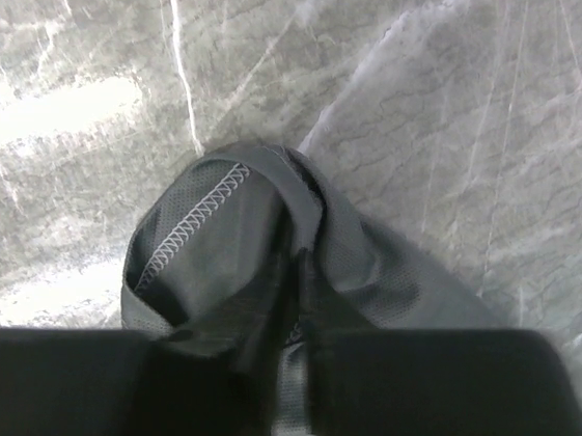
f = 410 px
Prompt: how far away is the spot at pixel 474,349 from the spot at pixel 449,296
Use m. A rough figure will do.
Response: About 0.16 metres

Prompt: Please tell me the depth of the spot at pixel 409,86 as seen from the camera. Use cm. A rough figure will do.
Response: About 15 centimetres

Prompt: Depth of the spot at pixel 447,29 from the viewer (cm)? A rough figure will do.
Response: About 14 centimetres

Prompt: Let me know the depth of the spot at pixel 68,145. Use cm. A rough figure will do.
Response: About 14 centimetres

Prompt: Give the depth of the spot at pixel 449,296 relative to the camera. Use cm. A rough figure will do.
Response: About 18 centimetres

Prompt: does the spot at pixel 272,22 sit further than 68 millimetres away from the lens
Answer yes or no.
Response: Yes

